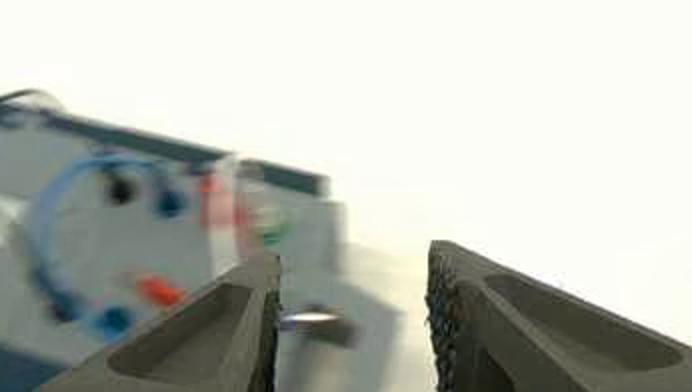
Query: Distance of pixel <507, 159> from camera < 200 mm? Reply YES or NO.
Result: NO.
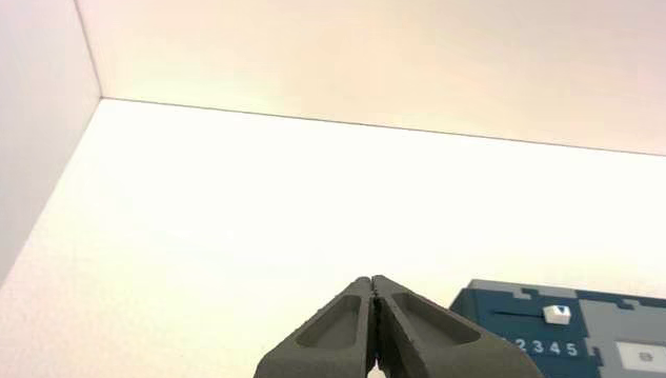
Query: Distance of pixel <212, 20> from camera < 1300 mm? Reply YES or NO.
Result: YES.
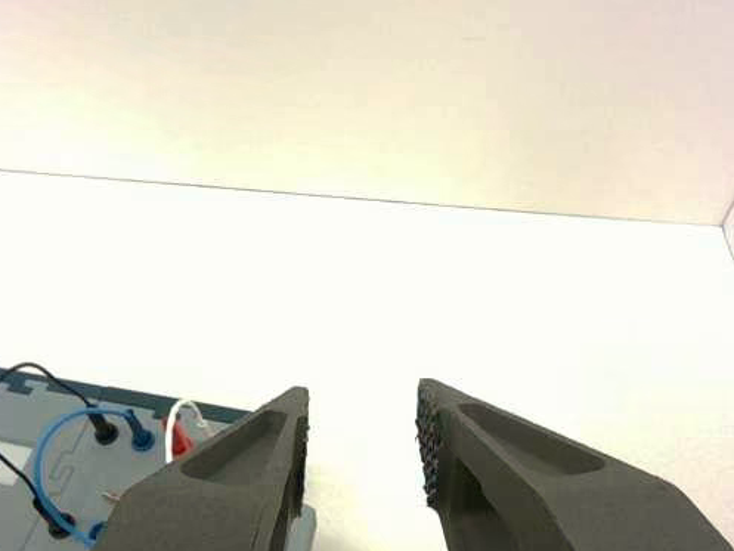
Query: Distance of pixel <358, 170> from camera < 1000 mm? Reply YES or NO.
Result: YES.
